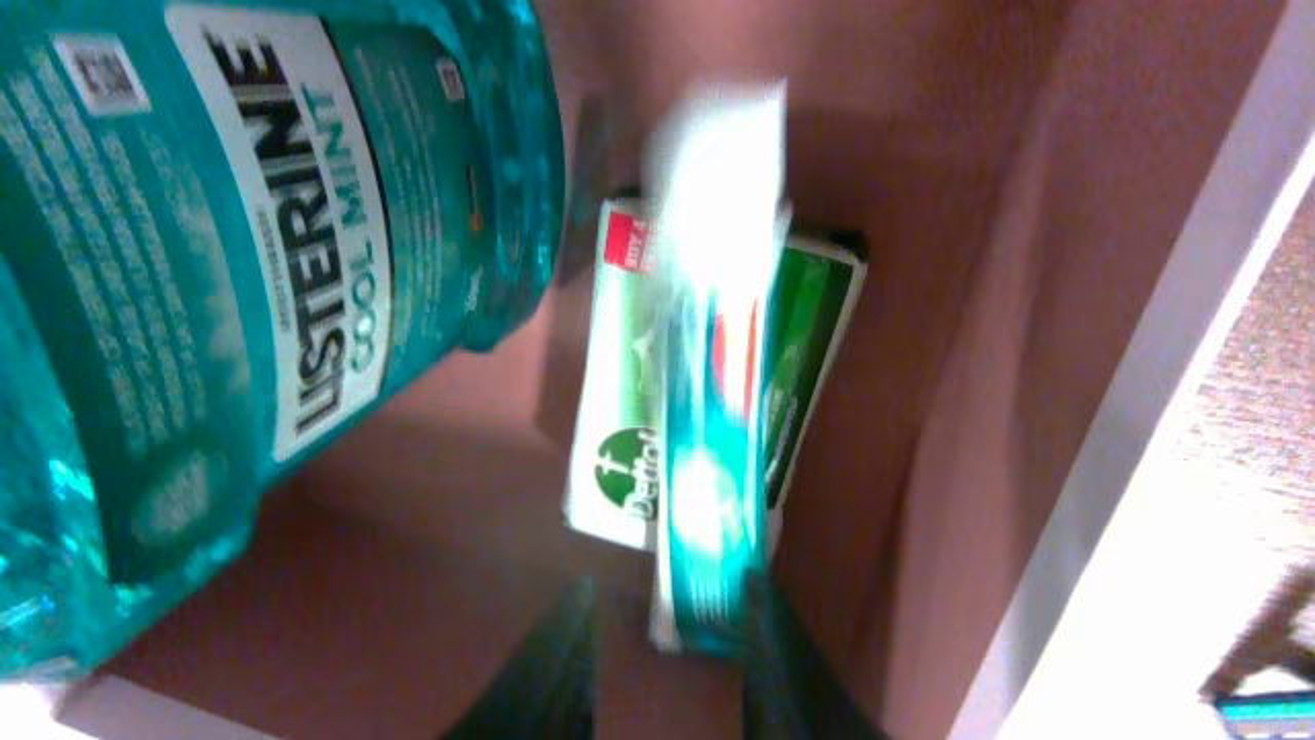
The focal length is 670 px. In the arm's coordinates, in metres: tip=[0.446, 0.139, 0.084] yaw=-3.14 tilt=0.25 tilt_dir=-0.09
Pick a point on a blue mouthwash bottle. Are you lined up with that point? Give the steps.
Blue mouthwash bottle: at (280, 157)
Where the gripper would land: (689, 504)
Gap right in the image ≈ -0.045 m
Gap up in the image ≈ 0.062 m
Image right, in the arm's axes = (cos(yaw), sin(yaw)) = (cos(-3.14), sin(-3.14)) = (-1.000, -0.002)
Image up, in the arm's axes = (-sin(yaw), cos(yaw)) = (0.002, -1.000)
Move = gap right × image right + gap up × image up = -0.045 × (-1.000, -0.002) + 0.062 × (0.002, -1.000) = (0.045, -0.062) m
Goal = tip + move = (0.446, 0.139) + (0.045, -0.062) = (0.491, 0.077) m
Length of the move = √(0.045² + (-0.062)²) = 0.077 m
Lined up (within 0.02 m)? 0.077 ≥ 0.02, so no
